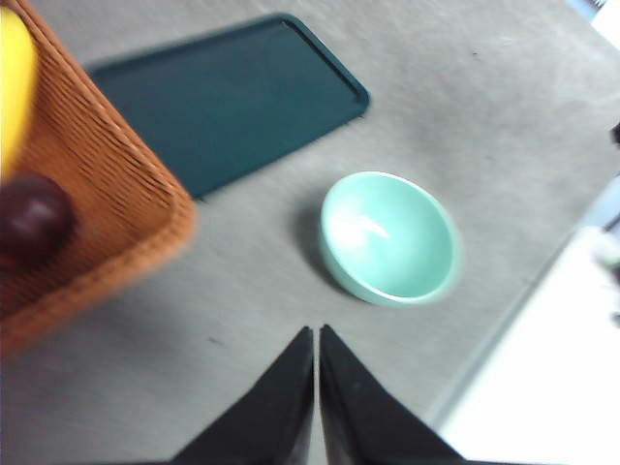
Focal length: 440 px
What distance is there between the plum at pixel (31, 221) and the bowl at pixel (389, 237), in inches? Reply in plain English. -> The distance separating the plum at pixel (31, 221) and the bowl at pixel (389, 237) is roughly 11.5 in.
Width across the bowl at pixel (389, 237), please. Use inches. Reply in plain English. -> From the image, the width of the bowl at pixel (389, 237) is estimated at 4.7 in.
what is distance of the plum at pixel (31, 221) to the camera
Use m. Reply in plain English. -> The distance between the lens and the plum at pixel (31, 221) is 0.268 m.
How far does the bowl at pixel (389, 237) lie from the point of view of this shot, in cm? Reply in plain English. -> Relative to the camera, the bowl at pixel (389, 237) sits at a depth of 42.8 cm.
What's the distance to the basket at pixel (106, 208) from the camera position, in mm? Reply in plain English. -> From the viewpoint of this photo, the basket at pixel (106, 208) is 344 mm away.
